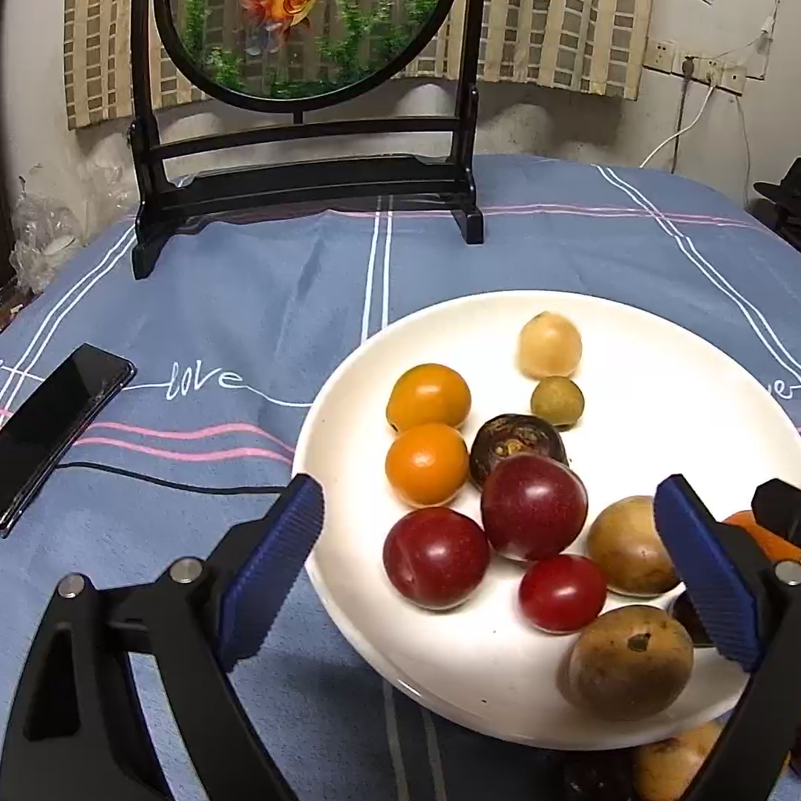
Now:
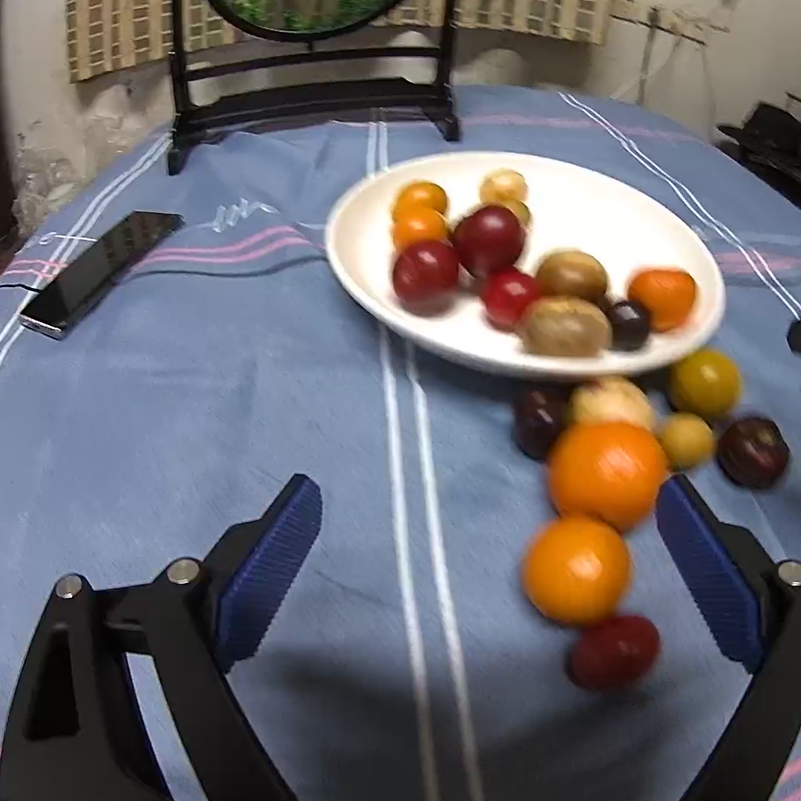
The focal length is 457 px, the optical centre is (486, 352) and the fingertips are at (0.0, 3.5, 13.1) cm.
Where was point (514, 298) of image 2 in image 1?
[564, 610]
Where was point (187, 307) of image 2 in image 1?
[129, 534]
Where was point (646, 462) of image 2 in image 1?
out of view
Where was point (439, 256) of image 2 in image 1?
[457, 544]
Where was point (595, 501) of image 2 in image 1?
out of view
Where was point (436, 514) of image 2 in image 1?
out of view
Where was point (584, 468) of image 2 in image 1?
out of view
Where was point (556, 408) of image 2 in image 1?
[611, 767]
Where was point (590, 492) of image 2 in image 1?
out of view
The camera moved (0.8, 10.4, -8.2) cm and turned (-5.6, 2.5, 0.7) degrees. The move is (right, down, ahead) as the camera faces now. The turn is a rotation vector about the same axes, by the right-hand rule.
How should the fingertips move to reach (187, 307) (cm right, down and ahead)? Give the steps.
Match in image 1: (129, 534)
Lens distortion: too large to triangulate
Depth ≈ 24.1 cm
Right of the camera ≈ -18.8 cm
Down from the camera ≈ -2.8 cm
Offset = (right, down, depth) − fingertips = (-18.8, -2.8, 24.1) − (0.0, 3.5, 13.1) = (-18.8, -6.3, 11.0) cm
Between the fingers? no
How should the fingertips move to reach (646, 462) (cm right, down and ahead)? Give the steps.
Match in image 1: out of view, so can't triangulate
Depth ≈ 15.2 cm
Right of the camera ≈ 5.7 cm
Down from the camera ≈ 3.9 cm
Offset = (right, down, depth) − fingertips = (5.7, 3.9, 15.2) − (0.0, 3.5, 13.1) = (5.7, 0.4, 2.1) cm
Between the fingers? no
